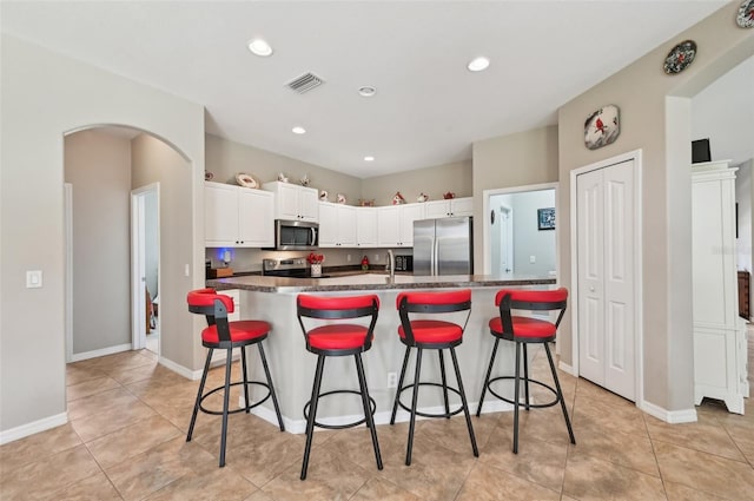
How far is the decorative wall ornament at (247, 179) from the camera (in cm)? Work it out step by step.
Edge pixels: (235, 178), (259, 182)
Physical span ~ 33.4 cm
Span in the image = sqrt((259 - 235)**2 + (182 - 178)**2) = 24 px
Focal length ~ 320 px
Depth = focal length * physical span / span in the image = 320 * 33.4 / 24 = 445.3 cm
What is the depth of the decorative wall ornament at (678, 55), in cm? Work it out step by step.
Edge pixels: (695, 42), (664, 73)
Physical span ~ 31.6 cm
Span in the image = sqrt((695 - 664)**2 + (73 - 42)**2) = 44 px
Depth = focal length * physical span / span in the image = 320 * 31.6 / 44 = 229.8 cm
